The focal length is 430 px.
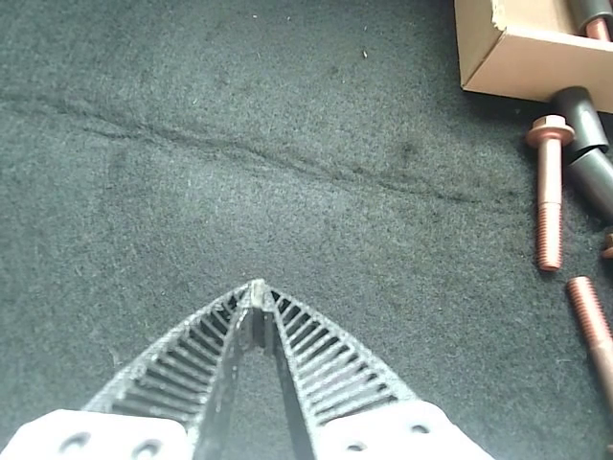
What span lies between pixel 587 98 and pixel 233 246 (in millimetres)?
178

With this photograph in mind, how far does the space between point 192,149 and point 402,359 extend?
12.0 centimetres

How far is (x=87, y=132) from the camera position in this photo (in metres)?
0.180

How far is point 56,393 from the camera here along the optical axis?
0.474 feet

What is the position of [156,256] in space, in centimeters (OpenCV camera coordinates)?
(-5.4, 1.2, 16.6)

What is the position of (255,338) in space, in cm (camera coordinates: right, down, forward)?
(-1.2, 3.1, 12.0)

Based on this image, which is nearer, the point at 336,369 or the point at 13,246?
the point at 336,369

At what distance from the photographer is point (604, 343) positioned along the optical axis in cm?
16.8

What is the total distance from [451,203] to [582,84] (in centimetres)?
9.1

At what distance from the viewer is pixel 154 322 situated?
0.157 meters

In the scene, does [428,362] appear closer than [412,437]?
No

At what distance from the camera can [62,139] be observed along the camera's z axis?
17.7cm

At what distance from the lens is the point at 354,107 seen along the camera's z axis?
20.4cm

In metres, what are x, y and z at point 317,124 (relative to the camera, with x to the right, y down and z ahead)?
(0.009, -0.046, 0.198)

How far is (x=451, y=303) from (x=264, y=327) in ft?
0.306

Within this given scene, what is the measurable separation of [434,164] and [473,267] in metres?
0.050

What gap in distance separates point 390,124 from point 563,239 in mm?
93

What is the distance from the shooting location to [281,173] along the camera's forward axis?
18.6 cm

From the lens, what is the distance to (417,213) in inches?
7.48

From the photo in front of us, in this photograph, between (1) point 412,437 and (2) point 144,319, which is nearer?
(1) point 412,437

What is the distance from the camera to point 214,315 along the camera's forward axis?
0.112 m
